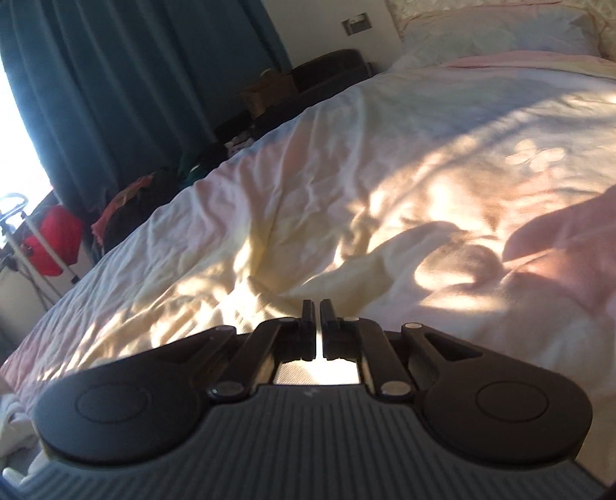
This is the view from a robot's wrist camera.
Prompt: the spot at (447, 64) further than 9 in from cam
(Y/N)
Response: Y

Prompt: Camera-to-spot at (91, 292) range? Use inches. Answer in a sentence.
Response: The camera is 16.7 in from the spot at (91, 292).

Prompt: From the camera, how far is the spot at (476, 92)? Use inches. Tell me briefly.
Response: Somewhere near 15.7 in.

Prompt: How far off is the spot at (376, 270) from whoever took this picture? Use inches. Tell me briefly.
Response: Roughly 9.3 in from the viewpoint.

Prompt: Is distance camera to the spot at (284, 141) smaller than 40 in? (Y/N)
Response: Y

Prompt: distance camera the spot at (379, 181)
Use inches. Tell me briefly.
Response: 12.9 in or so.

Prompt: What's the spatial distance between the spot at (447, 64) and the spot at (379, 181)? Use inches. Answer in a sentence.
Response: I'd say 20.2 in.

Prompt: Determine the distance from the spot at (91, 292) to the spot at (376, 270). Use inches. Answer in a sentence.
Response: My estimate is 20.6 in.

